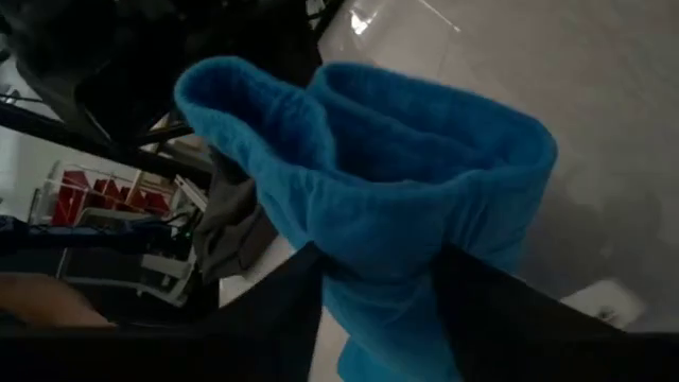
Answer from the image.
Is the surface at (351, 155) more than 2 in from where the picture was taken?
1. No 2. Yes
2
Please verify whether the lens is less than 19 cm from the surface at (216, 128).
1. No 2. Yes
2
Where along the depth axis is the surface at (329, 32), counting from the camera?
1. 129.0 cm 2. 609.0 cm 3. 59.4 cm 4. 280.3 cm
3
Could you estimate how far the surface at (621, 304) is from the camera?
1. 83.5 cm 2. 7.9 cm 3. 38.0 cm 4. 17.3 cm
4
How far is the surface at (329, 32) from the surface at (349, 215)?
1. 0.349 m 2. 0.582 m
2
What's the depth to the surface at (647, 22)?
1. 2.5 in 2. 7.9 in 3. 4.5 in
2
